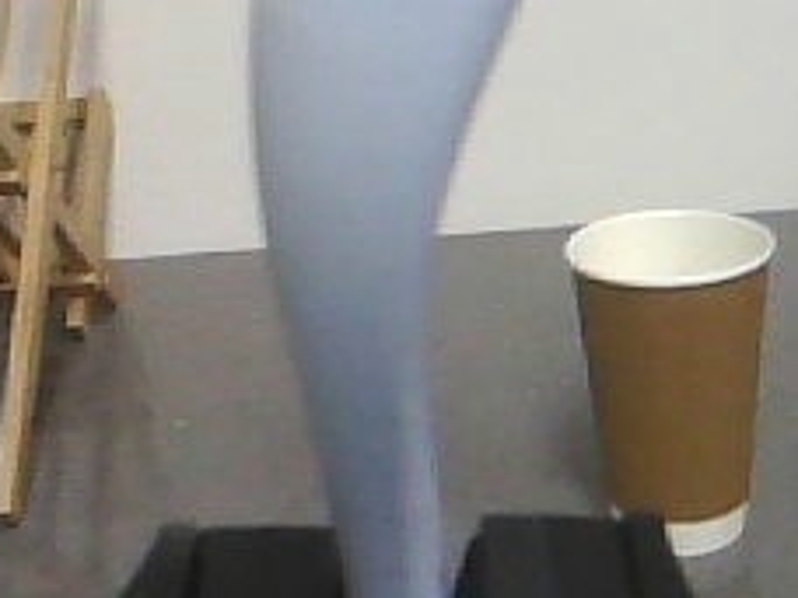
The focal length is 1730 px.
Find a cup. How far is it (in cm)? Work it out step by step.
Position in the image: (694, 396)
Endpoints: (588, 372), (759, 389)
Size in the image = √((759 − 588)² + (389 − 372)²) = 172 px
Real size ≈ 7.0 cm
Distance = focal length × real size / size in the image = 1730 × 7.0 / 172 = 70.4 cm
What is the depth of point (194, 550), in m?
0.112
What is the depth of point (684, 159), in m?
1.148
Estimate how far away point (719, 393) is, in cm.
70.9
